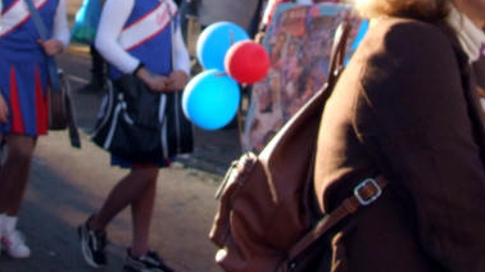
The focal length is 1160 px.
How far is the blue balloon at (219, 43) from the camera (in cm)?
453.5
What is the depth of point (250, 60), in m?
4.03
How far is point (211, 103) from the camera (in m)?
4.21
